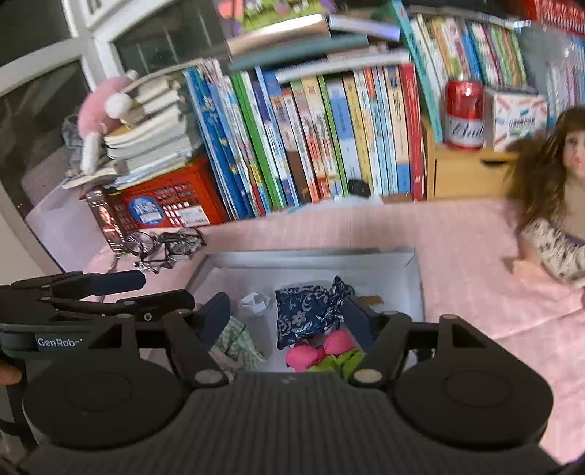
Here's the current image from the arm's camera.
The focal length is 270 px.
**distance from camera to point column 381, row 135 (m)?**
Somewhere near 0.402 metres.

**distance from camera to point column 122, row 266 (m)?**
Somewhere near 0.501 metres.

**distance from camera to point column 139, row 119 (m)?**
Somewhere near 0.406 metres.

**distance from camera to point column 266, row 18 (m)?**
Somewhere near 0.349 metres.

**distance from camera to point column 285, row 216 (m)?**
Somewhere near 0.488 metres.

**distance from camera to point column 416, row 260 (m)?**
Somewhere near 0.295 metres.

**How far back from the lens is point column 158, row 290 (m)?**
Around 0.412 metres.

